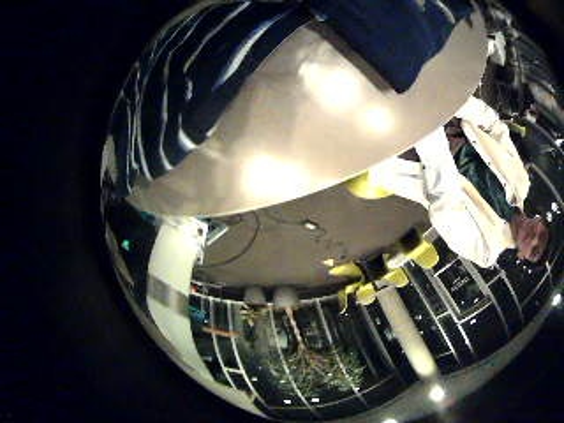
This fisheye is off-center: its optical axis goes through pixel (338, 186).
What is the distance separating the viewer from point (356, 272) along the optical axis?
210.3 cm

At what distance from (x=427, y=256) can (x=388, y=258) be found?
3.406ft

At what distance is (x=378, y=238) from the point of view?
1975mm

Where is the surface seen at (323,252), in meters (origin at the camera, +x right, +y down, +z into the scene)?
(-0.208, 0.920, 1.704)

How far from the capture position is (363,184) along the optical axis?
59.1 centimetres

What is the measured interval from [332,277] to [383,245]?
1.30 metres

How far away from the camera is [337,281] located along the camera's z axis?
275.3 centimetres

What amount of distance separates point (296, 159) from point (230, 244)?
65.99 inches

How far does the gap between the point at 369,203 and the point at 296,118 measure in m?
1.36

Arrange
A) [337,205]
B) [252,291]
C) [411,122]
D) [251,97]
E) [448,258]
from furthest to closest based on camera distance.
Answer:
[448,258], [252,291], [337,205], [411,122], [251,97]

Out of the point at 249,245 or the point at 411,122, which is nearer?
the point at 411,122

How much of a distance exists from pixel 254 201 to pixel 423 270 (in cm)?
387.1

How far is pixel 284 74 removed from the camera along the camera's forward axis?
2.59 inches

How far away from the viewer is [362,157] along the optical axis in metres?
0.12

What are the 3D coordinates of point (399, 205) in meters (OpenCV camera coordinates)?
(0.783, 0.245, 1.606)

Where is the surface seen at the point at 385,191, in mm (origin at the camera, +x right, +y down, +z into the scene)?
(224, 24, 615)

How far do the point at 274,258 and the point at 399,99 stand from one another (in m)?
1.91

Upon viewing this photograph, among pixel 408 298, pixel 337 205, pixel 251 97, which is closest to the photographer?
pixel 251 97

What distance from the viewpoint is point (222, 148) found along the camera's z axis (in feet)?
0.25

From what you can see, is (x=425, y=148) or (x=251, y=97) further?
(x=425, y=148)

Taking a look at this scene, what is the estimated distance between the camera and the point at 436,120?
4.97 inches

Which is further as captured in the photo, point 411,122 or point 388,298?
point 388,298

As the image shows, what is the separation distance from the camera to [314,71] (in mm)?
70
